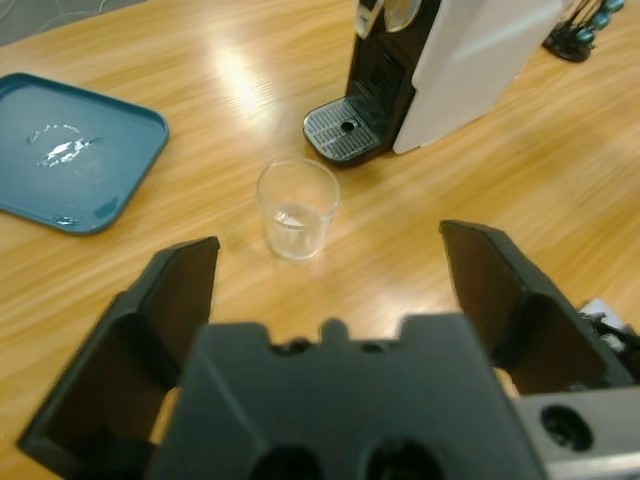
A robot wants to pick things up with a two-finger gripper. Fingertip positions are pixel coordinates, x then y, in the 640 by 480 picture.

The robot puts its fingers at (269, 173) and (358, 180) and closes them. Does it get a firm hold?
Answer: No

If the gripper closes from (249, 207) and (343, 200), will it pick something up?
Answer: Yes

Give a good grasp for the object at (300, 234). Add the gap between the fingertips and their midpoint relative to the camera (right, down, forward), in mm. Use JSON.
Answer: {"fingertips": [[250, 195], [344, 202]], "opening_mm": 90, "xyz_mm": [-27, -58, 285]}

